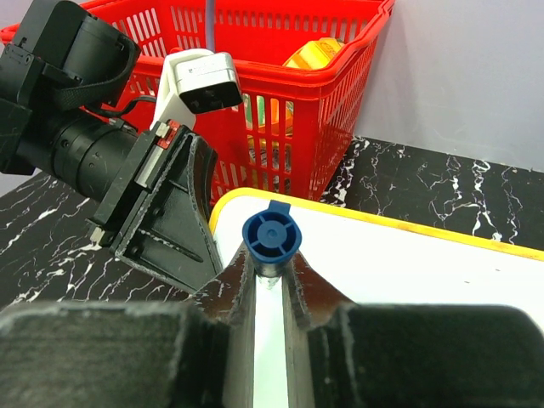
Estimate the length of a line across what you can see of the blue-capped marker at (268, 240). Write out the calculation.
Actual span: about 1.5 cm
Endpoints: (249, 249), (298, 229)
Apparent span = sqrt((298 - 249)^2 + (249 - 229)^2) = 53 px
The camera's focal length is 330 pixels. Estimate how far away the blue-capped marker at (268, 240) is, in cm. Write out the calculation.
Distance from the camera = focal length * actual span / apparent span = 330 * 1.5 / 53 = 9.3 cm
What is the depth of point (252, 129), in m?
0.354
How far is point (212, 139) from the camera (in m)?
0.391
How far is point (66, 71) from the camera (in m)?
0.226
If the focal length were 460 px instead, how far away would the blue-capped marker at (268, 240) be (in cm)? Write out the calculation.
Distance from the camera = focal length * actual span / apparent span = 460 * 1.5 / 53 = 13.0 cm
